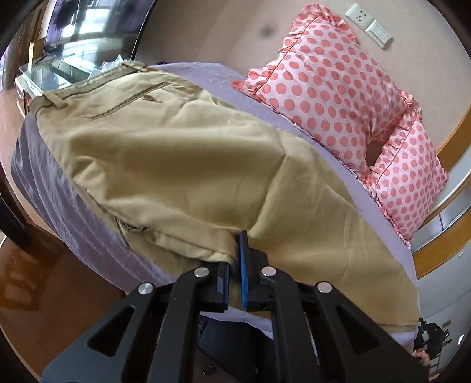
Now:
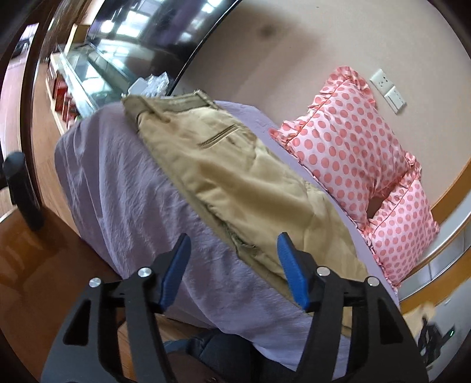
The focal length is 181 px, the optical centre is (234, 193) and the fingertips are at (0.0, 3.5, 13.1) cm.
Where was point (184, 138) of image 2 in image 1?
[76, 117]
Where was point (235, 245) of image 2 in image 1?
[122, 233]
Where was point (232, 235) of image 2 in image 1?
[118, 221]
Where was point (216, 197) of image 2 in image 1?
[89, 175]
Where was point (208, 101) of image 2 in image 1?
[136, 67]
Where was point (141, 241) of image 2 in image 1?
[80, 238]
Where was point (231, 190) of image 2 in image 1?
[116, 158]
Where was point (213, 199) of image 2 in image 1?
[86, 179]
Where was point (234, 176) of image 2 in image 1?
[118, 136]
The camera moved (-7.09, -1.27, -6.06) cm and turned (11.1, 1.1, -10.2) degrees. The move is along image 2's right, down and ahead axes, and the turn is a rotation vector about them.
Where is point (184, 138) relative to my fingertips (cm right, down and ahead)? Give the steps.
In image 1: (76, 117)
Lens distortion: too large to triangulate
Estimated depth ~ 17.0 cm
Right of the camera ~ -5.1 cm
Down from the camera ~ -5.5 cm
From the fingertips = (right, down, depth) - fingertips = (-5.1, -5.5, 17.0) - (0.0, 3.5, 13.1) = (-5.1, -9.0, 3.9) cm
Between the fingers? no
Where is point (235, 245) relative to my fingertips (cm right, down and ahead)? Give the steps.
In image 1: (122, 233)
Lens distortion: too large to triangulate
Estimated depth ~ 14.2 cm
Right of the camera = (x - centre x) * depth / focal length = (235 - 234) * 14.2 / 181 = 0.1 cm
Down from the camera = (y - centre y) * depth / focal length = (245 - 193) * 14.2 / 181 = 4.1 cm
From the fingertips = (right, down, depth) - fingertips = (0.1, 4.1, 14.2) - (0.0, 3.5, 13.1) = (0.1, 0.6, 1.1) cm
Between the fingers? maybe
